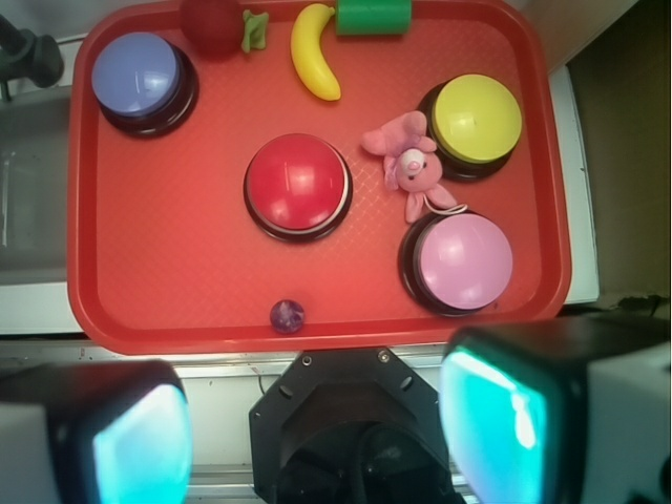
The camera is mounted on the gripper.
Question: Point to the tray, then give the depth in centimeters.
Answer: 156,305, 28 centimetres

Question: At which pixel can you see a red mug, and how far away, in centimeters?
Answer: I can't see the red mug here.

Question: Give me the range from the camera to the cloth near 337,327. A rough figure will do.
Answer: I can't tell, because I don't see any cloth.

